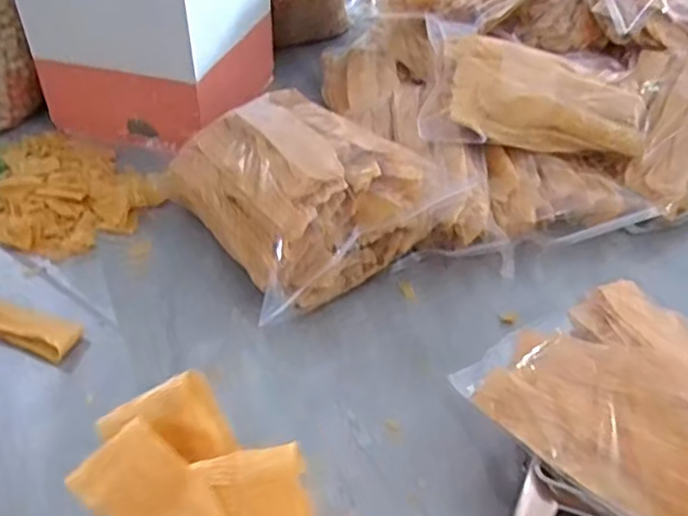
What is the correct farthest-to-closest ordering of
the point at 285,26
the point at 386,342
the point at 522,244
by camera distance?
the point at 285,26
the point at 522,244
the point at 386,342

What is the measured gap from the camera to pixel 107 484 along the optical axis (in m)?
0.380

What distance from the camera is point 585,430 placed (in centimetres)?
73.3

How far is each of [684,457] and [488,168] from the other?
604mm

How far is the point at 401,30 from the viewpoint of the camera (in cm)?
141.6

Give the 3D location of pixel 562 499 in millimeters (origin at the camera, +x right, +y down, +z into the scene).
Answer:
(247, 274, 747)

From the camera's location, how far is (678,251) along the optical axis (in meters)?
1.229

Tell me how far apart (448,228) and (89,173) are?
694 millimetres

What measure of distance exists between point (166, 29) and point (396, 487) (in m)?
0.898

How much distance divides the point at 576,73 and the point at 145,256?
0.845m

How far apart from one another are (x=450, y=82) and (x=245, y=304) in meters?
0.532

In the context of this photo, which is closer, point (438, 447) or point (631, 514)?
point (631, 514)

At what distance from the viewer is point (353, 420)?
3.003 ft

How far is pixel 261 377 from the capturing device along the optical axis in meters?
0.950

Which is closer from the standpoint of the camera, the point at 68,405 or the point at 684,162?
the point at 68,405

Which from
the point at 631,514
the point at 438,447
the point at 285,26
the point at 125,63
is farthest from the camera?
the point at 285,26

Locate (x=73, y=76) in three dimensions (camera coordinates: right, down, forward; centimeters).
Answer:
(-56.1, -37.5, 132.7)

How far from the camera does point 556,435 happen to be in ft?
2.420

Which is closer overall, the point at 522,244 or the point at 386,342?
the point at 386,342

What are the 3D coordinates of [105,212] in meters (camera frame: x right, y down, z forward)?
(-0.440, -0.083, 1.181)

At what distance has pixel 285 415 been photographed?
0.907m

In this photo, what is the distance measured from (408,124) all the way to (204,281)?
0.469 m

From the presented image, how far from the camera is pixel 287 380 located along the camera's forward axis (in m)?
0.950
